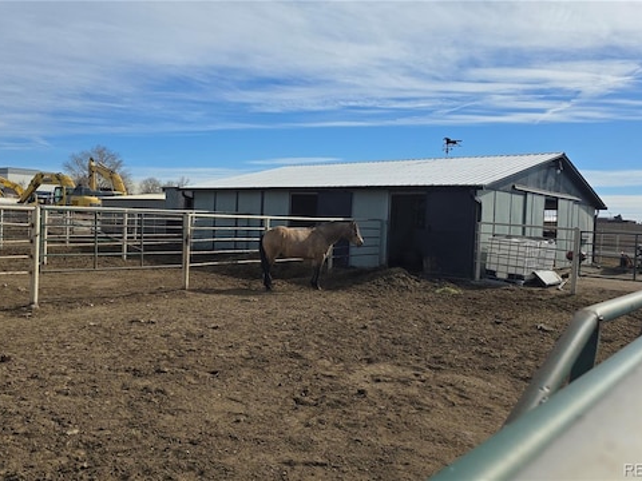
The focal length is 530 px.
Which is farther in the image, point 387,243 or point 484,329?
point 387,243

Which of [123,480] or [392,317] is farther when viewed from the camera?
[392,317]

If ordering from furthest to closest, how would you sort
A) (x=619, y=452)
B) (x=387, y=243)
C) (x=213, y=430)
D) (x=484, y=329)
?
(x=387, y=243)
(x=484, y=329)
(x=213, y=430)
(x=619, y=452)

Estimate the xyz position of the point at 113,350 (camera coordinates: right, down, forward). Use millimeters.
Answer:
(-1901, 1010, 4732)

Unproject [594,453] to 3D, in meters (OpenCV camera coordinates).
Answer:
(0.36, 0.28, 0.74)

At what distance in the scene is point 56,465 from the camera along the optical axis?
8.63 ft

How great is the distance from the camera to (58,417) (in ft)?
10.5

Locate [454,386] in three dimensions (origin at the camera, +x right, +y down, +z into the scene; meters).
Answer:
(1.09, 1.21, 4.48)

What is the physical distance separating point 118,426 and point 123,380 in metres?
0.88

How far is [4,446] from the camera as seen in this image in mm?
2773

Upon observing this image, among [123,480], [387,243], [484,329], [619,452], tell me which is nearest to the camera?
[619,452]

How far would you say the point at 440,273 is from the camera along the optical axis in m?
12.2

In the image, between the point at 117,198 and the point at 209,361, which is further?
the point at 117,198

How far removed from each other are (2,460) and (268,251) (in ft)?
24.8

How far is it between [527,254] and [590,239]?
952 cm

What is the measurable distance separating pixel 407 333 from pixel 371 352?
1.12 meters

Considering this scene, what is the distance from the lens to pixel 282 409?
3.67 meters

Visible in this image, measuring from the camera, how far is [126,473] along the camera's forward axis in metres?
2.60

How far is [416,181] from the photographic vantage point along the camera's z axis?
13.3 metres

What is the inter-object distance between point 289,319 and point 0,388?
3.64m

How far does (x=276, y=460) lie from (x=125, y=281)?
7.35 m

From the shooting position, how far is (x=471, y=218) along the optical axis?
38.9 feet

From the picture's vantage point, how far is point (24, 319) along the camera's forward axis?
586cm
